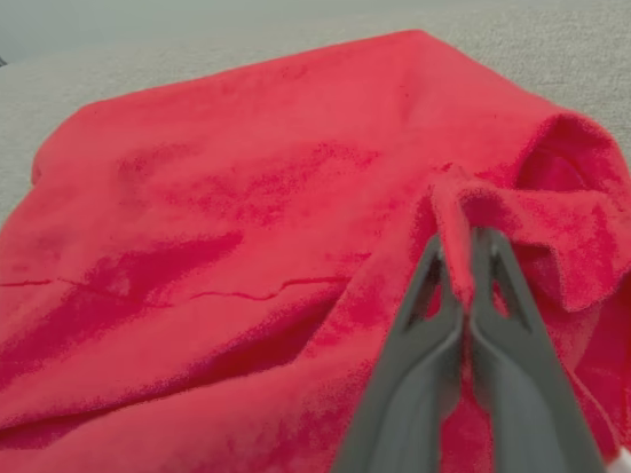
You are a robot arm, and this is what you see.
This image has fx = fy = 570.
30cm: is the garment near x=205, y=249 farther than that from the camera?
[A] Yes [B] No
B
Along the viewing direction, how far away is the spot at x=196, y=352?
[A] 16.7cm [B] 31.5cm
A
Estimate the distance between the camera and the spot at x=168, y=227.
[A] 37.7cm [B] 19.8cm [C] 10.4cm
B
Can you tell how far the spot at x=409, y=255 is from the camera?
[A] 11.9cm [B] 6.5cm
A
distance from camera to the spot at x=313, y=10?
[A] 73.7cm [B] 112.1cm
A
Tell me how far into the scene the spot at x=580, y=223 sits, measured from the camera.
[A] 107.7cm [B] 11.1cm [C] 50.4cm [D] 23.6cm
B
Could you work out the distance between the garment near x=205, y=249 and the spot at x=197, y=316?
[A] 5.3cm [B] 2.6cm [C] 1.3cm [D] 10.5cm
B
